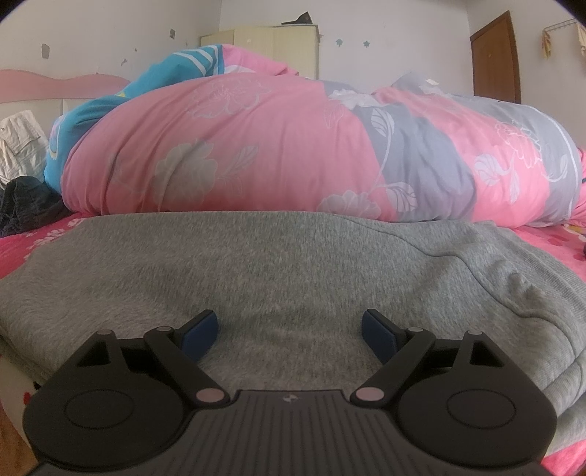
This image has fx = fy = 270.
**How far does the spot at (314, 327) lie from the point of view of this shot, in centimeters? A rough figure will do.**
15 centimeters.

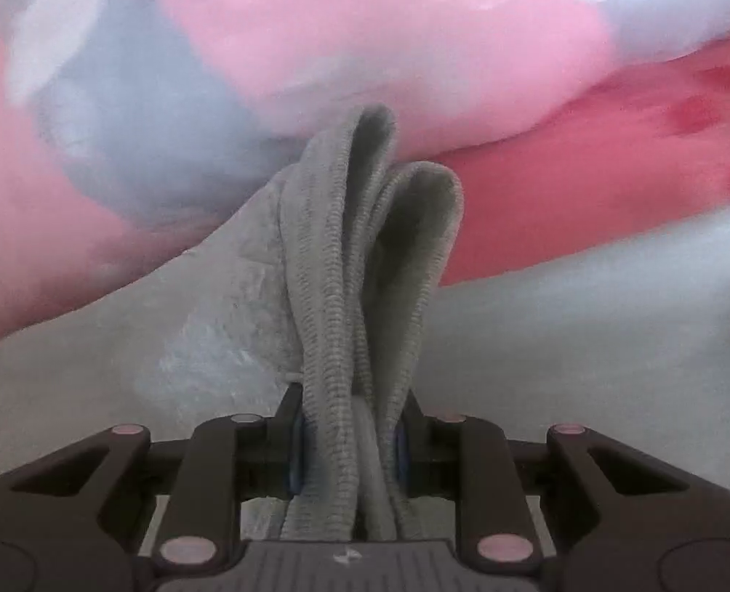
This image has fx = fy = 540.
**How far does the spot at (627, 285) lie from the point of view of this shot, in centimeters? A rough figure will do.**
25 centimeters.

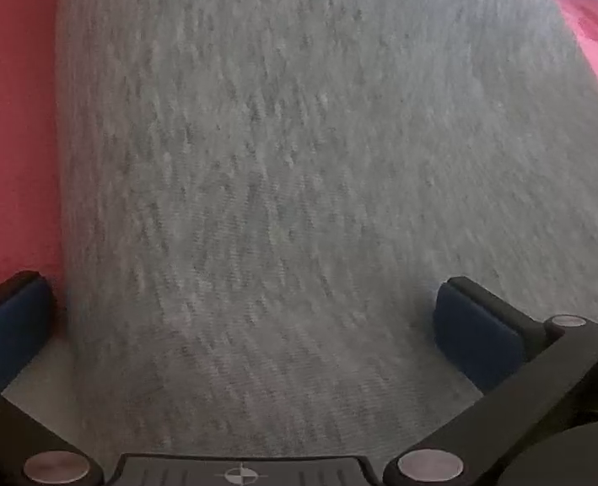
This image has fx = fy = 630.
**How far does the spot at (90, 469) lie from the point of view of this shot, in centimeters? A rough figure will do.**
6 centimeters.

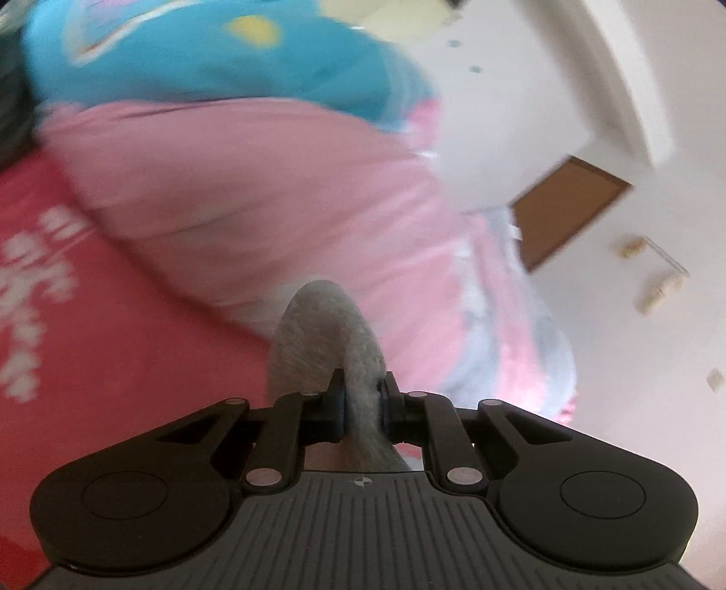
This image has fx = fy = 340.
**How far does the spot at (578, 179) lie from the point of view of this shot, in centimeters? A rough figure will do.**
217 centimeters.

